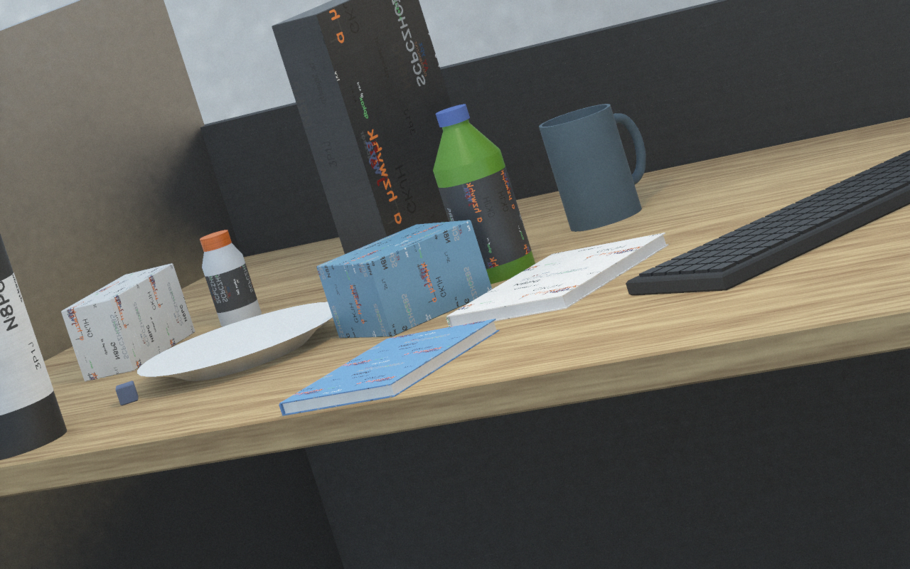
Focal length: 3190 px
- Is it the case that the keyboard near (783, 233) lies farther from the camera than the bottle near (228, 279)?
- no
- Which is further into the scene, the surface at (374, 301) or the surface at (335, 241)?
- the surface at (335, 241)
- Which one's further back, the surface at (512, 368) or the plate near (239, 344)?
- the plate near (239, 344)
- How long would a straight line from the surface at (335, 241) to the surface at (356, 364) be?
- 0.84 m
